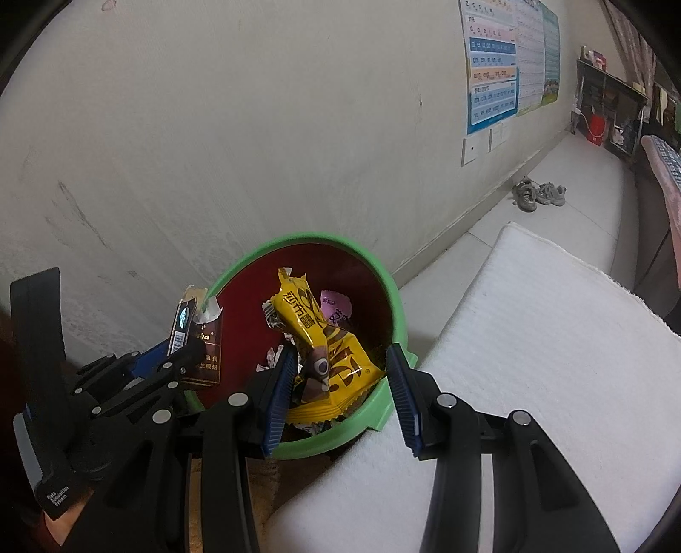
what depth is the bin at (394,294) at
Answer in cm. Maybe 23.9 centimetres.
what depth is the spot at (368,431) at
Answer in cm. Maybe 19.9 centimetres.
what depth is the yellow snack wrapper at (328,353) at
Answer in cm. Maybe 12.0 centimetres.
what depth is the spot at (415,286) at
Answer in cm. Maybe 80.1 centimetres.
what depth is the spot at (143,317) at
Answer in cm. Maybe 36.3 centimetres.
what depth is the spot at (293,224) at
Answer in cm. Maybe 45.3 centimetres.
